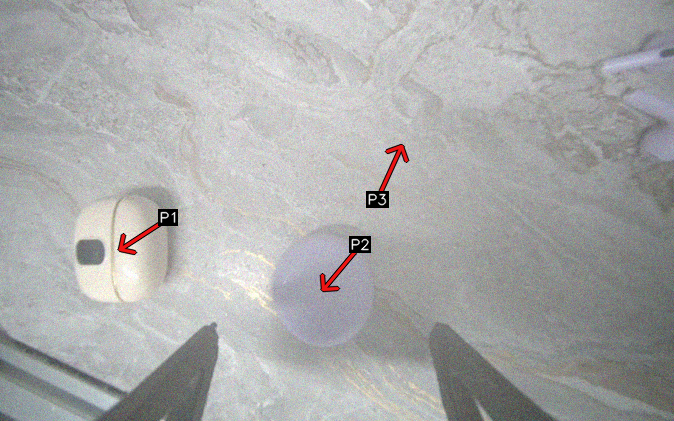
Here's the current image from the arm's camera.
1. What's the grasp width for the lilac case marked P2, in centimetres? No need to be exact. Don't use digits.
five centimetres
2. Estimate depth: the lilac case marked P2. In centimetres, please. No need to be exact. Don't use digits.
eleven centimetres
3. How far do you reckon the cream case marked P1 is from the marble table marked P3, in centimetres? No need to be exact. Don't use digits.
fifteen centimetres
